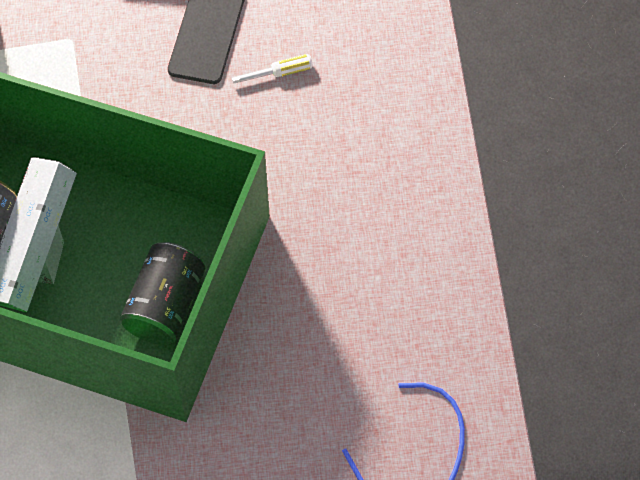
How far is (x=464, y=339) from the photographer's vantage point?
193.8cm

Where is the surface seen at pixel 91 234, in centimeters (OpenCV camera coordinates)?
(-29.6, -0.7, 200.3)

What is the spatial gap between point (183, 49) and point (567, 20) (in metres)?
1.328

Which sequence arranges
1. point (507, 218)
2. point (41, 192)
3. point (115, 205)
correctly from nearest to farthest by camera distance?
point (41, 192)
point (115, 205)
point (507, 218)

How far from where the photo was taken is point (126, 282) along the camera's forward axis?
6.468 ft

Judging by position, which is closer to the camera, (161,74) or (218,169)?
(218,169)

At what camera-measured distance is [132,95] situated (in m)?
2.101

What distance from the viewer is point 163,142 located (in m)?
1.917

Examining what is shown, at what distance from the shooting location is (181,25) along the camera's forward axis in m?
2.142

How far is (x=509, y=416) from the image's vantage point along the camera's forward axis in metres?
1.892

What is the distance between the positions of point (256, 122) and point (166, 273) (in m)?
0.291

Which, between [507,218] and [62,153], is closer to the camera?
[62,153]

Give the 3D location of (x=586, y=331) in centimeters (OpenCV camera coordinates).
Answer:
(50.2, 17.2, 291.6)

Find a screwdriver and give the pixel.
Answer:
[280, 68]

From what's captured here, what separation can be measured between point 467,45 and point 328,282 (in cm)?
134.6

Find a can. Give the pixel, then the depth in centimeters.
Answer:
(163, 293), 188.4 centimeters

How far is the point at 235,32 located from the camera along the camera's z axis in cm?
214.6

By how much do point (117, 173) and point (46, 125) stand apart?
0.381 feet

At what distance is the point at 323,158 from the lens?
6.744 ft
